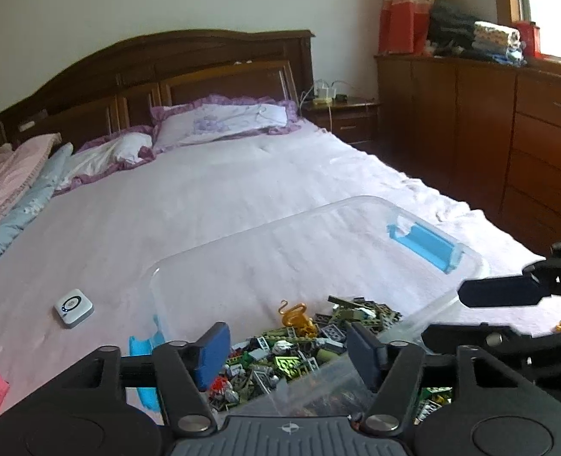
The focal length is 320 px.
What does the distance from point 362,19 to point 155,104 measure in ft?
4.761

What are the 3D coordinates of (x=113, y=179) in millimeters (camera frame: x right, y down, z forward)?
(-692, -213, 1193)

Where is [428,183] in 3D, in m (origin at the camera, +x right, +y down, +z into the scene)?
(0.863, -0.272, 1.732)

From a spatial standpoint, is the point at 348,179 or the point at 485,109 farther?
the point at 485,109

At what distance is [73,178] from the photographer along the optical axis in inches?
49.22

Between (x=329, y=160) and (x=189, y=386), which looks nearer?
(x=189, y=386)

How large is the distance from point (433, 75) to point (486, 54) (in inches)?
13.21

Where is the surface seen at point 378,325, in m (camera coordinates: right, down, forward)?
(0.112, 0.110, 0.342)

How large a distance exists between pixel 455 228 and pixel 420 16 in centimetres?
171.5

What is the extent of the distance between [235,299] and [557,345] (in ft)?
1.357

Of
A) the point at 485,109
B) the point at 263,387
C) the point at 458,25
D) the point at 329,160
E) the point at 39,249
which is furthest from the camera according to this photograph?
the point at 458,25

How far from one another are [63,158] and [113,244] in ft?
3.644

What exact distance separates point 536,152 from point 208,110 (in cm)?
158.0

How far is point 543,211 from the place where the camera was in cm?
98.7

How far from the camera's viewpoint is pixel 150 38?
59.11 inches

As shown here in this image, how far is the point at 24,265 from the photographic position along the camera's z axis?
660mm

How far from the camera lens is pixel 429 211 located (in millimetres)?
629

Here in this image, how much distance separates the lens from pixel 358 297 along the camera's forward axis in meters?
0.421

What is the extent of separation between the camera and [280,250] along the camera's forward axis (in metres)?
0.559

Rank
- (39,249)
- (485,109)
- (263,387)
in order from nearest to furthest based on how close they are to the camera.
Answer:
(263,387) < (39,249) < (485,109)

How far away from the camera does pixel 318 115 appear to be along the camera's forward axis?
1694mm

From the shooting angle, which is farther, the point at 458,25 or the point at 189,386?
the point at 458,25

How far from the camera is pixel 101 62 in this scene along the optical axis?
1.480 m
